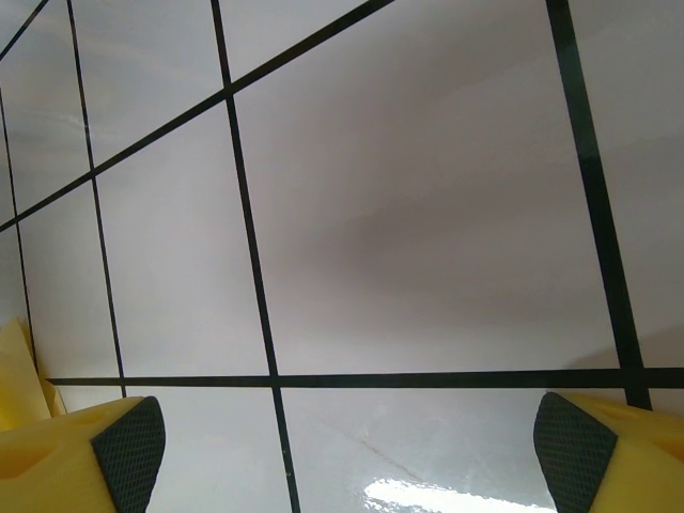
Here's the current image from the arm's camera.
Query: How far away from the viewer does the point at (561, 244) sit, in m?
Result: The depth is 0.090 metres.
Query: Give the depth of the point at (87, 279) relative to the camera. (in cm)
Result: It's 21.0 centimetres away.
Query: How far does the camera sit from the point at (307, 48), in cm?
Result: The point at (307, 48) sits about 12.5 centimetres away.
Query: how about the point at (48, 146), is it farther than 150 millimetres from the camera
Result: yep
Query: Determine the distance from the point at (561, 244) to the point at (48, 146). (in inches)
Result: They're about 10.0 inches apart.
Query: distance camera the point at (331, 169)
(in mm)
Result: 123 millimetres, roughly.
